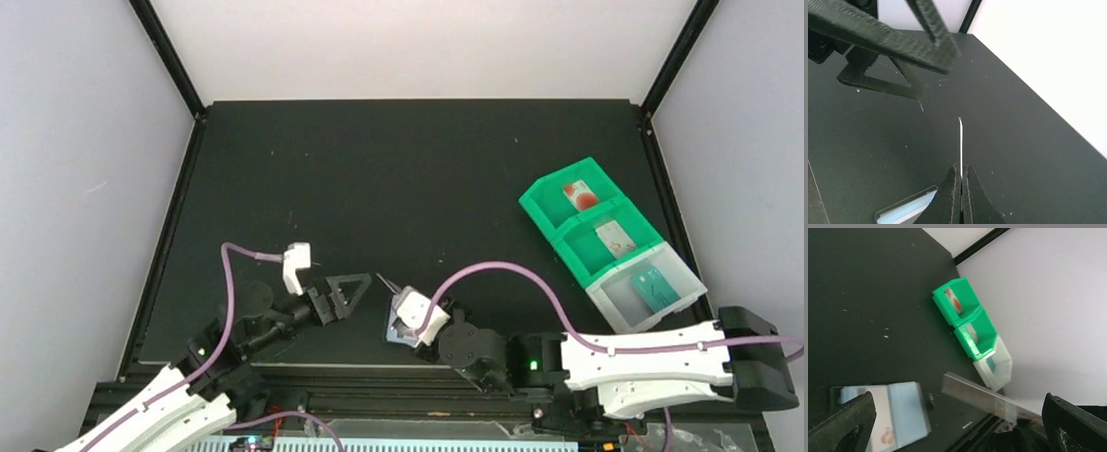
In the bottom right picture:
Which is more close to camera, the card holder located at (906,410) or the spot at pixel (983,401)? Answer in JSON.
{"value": "spot at pixel (983,401)"}
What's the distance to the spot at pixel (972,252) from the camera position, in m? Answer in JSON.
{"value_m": 0.878}
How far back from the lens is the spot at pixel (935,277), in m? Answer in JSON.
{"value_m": 0.616}
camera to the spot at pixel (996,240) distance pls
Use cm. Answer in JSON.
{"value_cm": 84.0}
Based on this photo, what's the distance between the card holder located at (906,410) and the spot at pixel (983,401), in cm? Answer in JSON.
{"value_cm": 20.5}
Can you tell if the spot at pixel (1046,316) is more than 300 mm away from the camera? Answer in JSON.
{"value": true}
